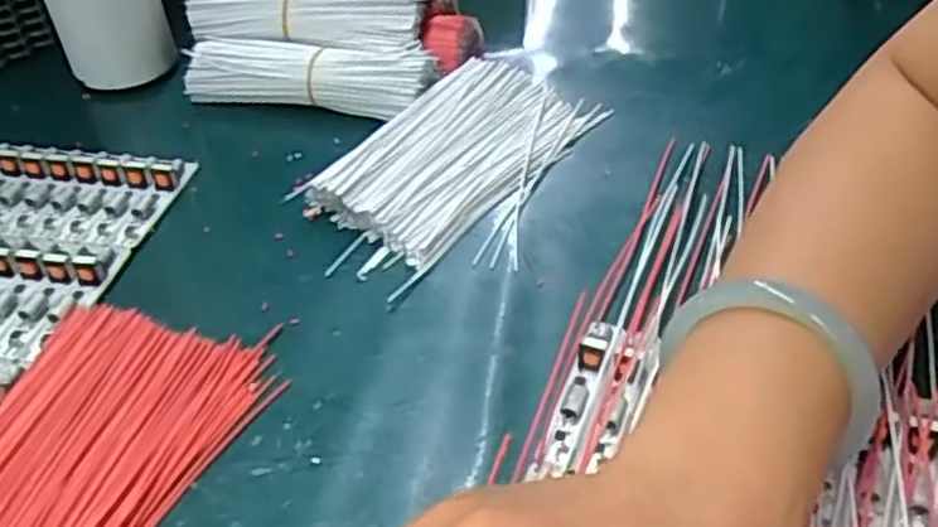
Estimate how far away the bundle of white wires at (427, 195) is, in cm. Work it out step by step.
Edges: (327, 274), (562, 97)
Real size ~ 15.0 cm
Apparent size = sqrt((562 - 327)**2 + (274 - 97)**2) = 294 px
Focal length ~ 850 px
Depth = focal length * real size / apparent size = 850 * 15.0 / 294 = 43.4 cm
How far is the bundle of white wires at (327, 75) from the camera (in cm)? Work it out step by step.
Edges: (185, 70), (431, 84)
Real size ~ 14.1 cm
Apparent size = sqrt((431 - 185)**2 + (84 - 70)**2) = 246 px
Depth = focal length * real size / apparent size = 850 * 14.1 / 246 = 48.7 cm
